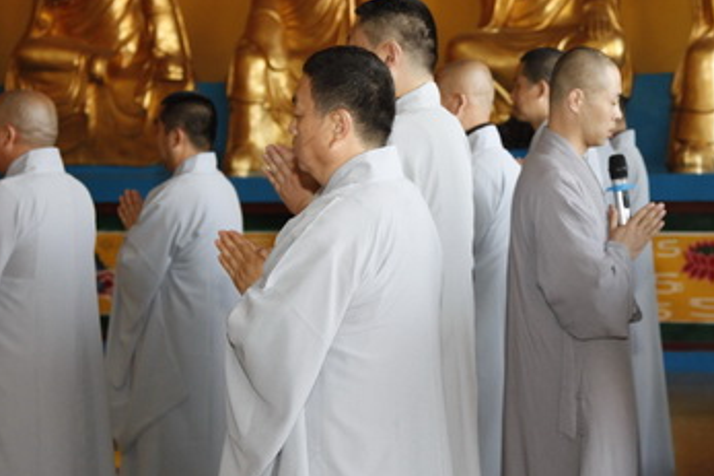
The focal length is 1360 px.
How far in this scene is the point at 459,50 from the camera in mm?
8169

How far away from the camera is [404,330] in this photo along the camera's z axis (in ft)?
8.57

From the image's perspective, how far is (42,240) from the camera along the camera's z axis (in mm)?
3781

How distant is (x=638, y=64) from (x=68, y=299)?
19.7 ft

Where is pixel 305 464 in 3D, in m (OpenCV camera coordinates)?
(-0.09, 0.41, 2.49)

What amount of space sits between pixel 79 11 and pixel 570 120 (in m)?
6.91

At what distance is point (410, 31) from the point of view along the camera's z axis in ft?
11.1

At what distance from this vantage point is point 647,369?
5001 mm

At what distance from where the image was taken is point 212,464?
4.62 metres

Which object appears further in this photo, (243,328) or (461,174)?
(461,174)

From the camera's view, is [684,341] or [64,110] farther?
[64,110]

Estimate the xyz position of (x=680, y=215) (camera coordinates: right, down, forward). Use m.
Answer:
(1.72, -0.12, 7.18)

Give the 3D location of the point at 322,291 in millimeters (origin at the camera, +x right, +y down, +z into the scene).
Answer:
(-63, 97, 2464)

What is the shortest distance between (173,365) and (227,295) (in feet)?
0.98

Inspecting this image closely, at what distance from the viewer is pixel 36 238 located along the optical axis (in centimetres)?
376

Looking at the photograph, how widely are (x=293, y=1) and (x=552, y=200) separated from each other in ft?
20.2

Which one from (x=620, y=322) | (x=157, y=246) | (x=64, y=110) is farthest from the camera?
(x=64, y=110)

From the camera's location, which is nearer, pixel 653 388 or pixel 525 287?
pixel 525 287

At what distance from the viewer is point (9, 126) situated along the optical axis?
3.87 meters

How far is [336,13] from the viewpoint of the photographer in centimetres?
908

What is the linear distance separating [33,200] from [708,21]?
5.30 metres

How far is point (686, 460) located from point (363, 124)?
11.1 ft

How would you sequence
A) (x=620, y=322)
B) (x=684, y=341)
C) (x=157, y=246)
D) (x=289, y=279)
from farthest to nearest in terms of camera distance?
(x=684, y=341), (x=157, y=246), (x=620, y=322), (x=289, y=279)
